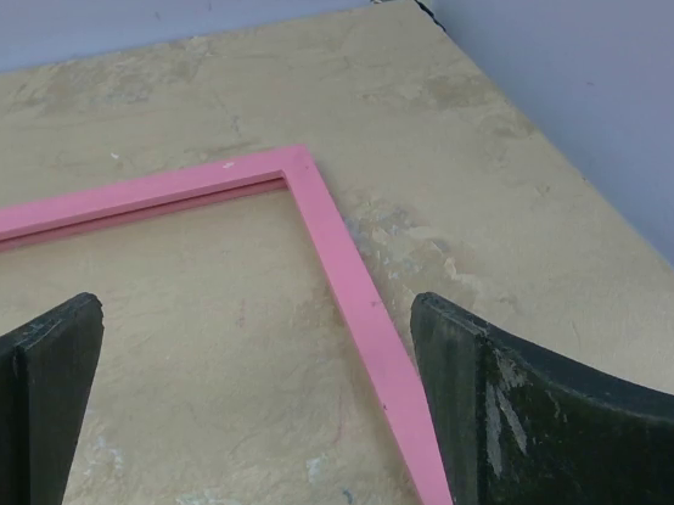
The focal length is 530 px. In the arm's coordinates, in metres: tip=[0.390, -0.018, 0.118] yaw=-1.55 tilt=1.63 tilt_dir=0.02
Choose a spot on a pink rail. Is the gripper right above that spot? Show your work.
Pink rail: at (343, 264)
Going straight down, the gripper lands at: (278, 453)
Offset right in the image: about 0.038 m
Offset up in the image: about 0.095 m
Image right, in the arm's axes = (cos(yaw), sin(yaw)) = (cos(-1.55), sin(-1.55)) = (0.021, -1.000)
Image up, in the arm's axes = (-sin(yaw), cos(yaw)) = (1.000, 0.021)
Move = offset right * image right + offset up * image up = 0.038 * (0.021, -1.000) + 0.095 * (1.000, 0.021) = (0.096, -0.036) m
Goal = tip + move = (0.390, -0.018) + (0.096, -0.036) = (0.486, -0.054) m
Distance to move = sqrt(0.096^2 + (-0.036)^2) = 0.103 m
Lined up (within 0.02 m)? 0.103 >= 0.02, so no
